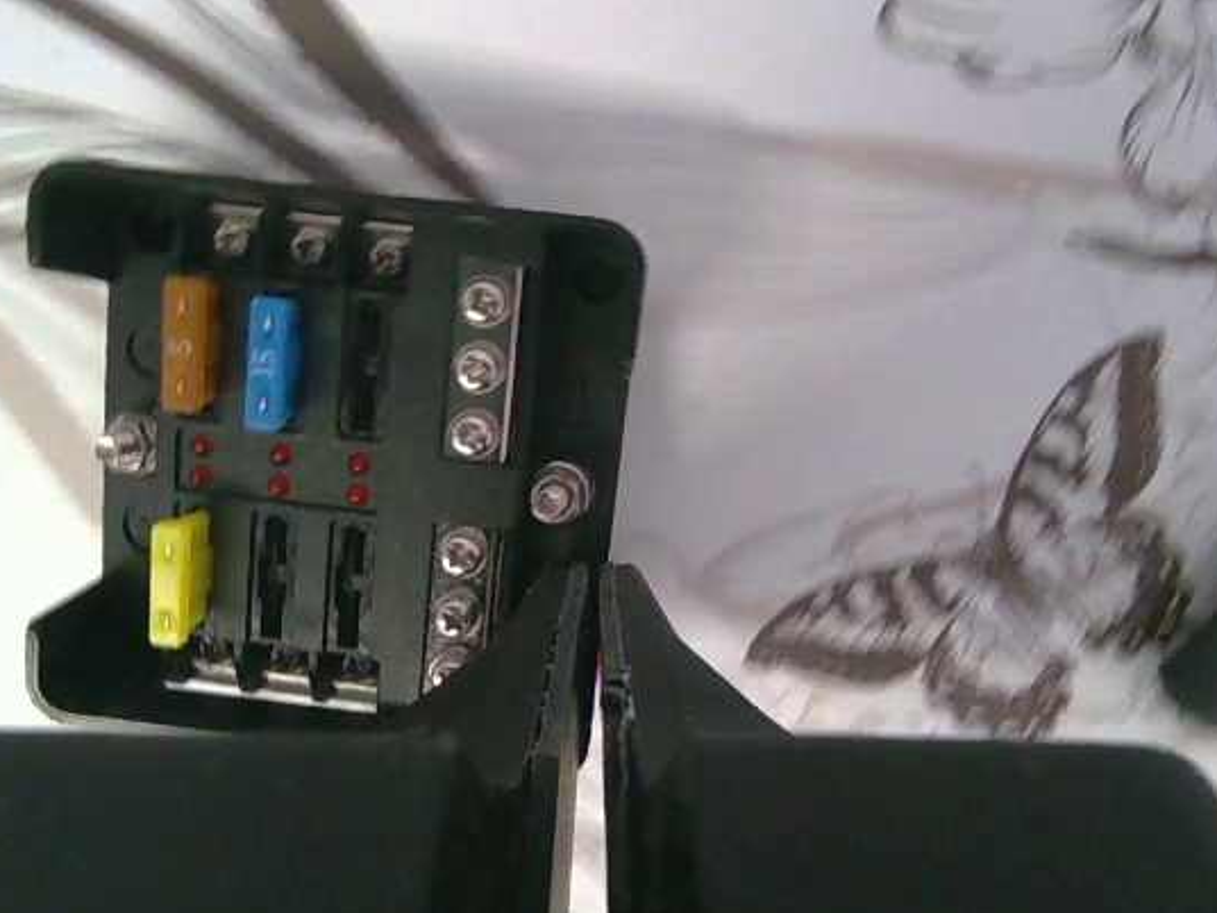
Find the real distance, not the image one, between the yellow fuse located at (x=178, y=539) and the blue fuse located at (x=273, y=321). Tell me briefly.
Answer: Somewhere around 1.4 inches.
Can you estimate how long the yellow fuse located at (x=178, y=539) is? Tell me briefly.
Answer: Roughly 0.8 inches.
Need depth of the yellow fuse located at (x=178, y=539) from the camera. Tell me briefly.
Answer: 5.3 inches from the camera.
